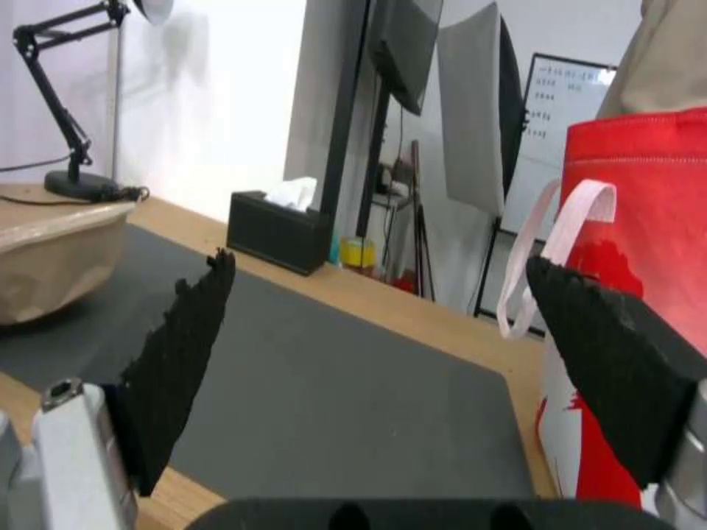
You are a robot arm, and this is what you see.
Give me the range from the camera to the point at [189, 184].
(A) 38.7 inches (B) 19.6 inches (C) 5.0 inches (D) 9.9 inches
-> A
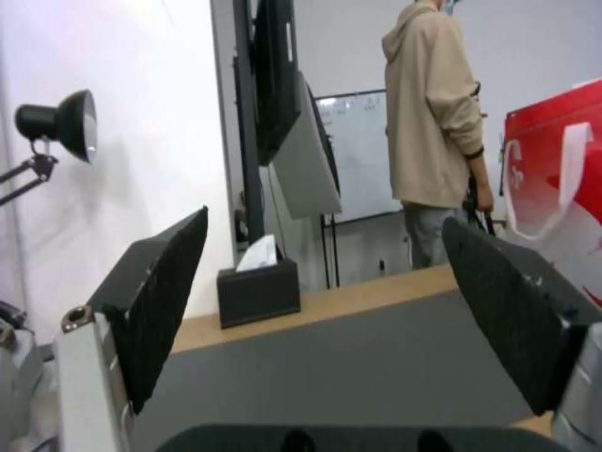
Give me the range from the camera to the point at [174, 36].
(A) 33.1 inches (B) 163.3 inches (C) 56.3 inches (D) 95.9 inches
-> A
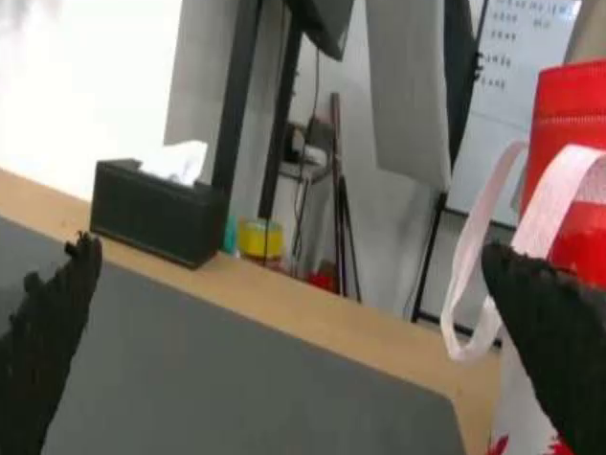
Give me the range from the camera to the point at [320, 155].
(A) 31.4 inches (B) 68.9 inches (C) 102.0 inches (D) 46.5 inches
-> C
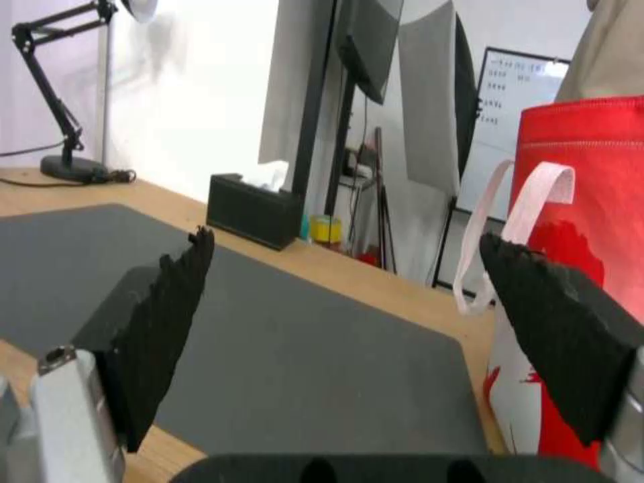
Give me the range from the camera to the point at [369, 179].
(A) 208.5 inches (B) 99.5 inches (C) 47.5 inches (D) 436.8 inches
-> B
